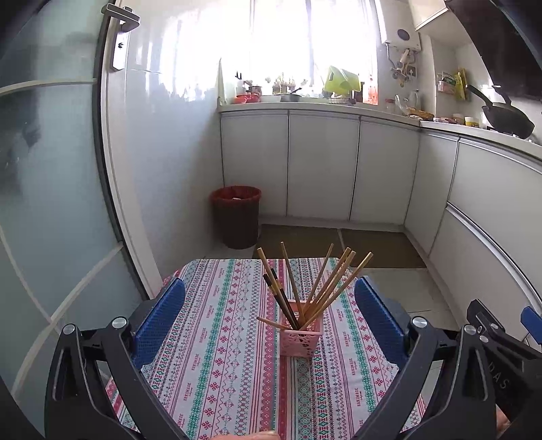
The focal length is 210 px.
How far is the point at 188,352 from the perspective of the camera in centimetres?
35.6

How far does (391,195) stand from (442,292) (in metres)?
0.69

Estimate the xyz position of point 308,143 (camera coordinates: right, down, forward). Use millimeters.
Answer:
(214, -446, 1123)

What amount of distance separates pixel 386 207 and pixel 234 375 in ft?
4.19

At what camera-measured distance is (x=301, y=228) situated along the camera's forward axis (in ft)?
4.53

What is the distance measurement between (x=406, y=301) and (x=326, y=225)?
0.73 meters

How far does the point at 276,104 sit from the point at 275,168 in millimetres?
385

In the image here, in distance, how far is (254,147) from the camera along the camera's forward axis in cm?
118.6

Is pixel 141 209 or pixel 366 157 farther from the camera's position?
pixel 366 157

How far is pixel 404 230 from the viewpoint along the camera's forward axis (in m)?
1.25

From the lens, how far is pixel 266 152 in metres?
1.19

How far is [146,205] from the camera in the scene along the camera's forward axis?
60.9cm

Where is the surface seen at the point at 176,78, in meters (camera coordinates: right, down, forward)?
(-0.377, -0.576, 0.631)

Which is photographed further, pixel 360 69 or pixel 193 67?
pixel 360 69

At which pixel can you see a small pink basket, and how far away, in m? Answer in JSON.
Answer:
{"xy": [300, 342], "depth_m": 0.331}

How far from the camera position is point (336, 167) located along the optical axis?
1.16 m

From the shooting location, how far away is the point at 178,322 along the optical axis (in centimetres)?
42.8

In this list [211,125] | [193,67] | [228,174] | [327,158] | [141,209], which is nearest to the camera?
[141,209]
